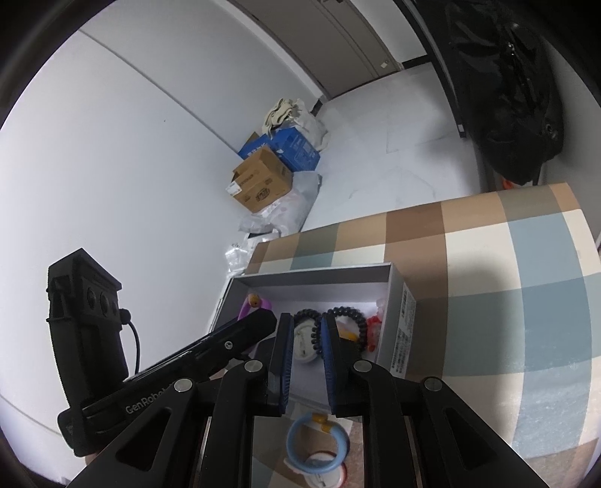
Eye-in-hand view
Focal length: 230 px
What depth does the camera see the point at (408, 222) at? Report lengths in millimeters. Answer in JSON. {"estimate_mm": 218}
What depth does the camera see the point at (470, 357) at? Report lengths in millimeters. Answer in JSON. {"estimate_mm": 121}
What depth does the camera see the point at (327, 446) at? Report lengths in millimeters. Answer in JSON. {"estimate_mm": 146}
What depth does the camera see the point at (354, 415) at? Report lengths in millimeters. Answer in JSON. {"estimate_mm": 65}
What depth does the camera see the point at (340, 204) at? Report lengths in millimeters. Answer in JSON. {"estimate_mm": 1000}
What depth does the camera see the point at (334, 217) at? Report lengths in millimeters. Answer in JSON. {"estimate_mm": 982}
